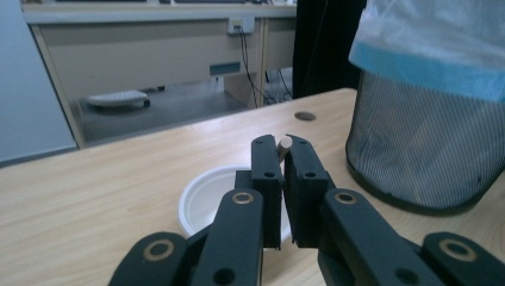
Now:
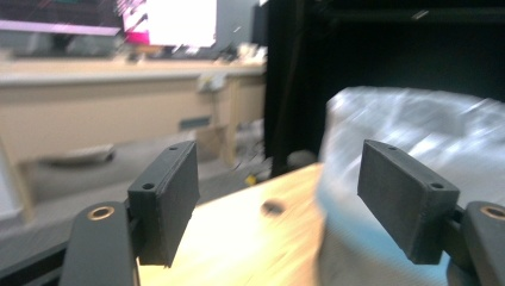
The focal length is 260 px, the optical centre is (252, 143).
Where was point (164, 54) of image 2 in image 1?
out of view
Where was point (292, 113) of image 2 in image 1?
[323, 57]
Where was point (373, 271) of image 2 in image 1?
[400, 126]
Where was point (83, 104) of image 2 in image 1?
[122, 45]
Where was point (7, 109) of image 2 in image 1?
[57, 48]
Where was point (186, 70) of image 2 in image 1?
[216, 12]
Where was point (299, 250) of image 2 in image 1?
[329, 144]
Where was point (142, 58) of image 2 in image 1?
[173, 0]
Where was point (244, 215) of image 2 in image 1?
[278, 120]
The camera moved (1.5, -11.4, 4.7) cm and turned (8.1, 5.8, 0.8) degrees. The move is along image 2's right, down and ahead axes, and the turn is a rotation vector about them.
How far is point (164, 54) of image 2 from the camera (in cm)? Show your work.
Match in image 1: out of view, so can't triangulate
Depth by eye ≈ 168.7 cm
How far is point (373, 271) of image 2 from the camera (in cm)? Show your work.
Match in image 1: (400, 126)
Lens distortion: small
Without the rotation = (400, 126) rotated by (-8.1, -5.8, -0.8) degrees = (367, 161)
Parallax in y = 161 - 271 = -110 px
Pixels from centre = 161 - 143 = 18 px
Depth = (focal length × move down - pixels from centre × move ahead) / parallax = (260 × (-11.4) - 18 × 4.7) / (-110) = (-2964 - 84.6) / (-110) = -3048.6 / (-110) = 27.7 cm
